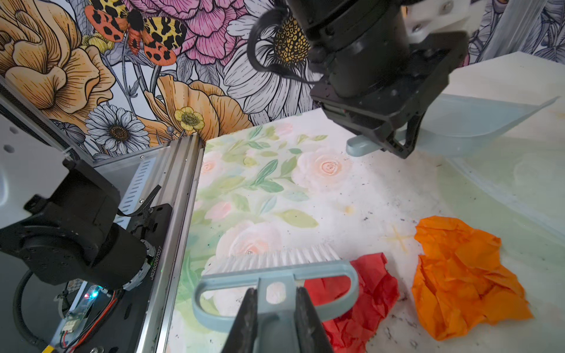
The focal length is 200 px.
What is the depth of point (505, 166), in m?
0.26
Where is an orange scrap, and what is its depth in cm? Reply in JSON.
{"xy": [461, 275], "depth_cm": 17.2}
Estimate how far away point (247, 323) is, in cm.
6.5
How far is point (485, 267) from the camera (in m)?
0.18
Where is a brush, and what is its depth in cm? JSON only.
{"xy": [275, 275], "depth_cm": 9.7}
